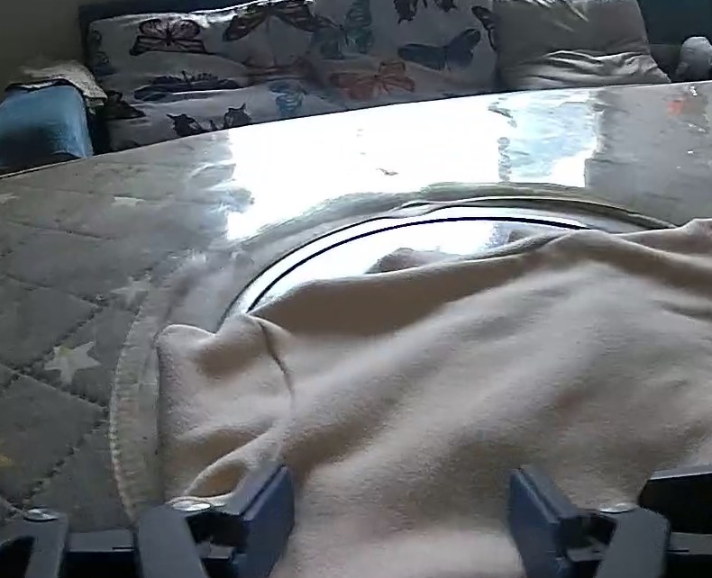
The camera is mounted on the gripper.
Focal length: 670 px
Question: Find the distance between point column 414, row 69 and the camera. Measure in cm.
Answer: 179 centimeters

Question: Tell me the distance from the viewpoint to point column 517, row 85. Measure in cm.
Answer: 185 centimeters

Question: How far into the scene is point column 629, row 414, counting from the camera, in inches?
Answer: 7 inches

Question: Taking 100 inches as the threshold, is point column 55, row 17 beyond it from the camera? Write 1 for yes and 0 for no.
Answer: 0

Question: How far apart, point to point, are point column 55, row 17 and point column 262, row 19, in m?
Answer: 0.63 meters

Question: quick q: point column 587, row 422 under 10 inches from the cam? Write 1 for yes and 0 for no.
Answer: 1

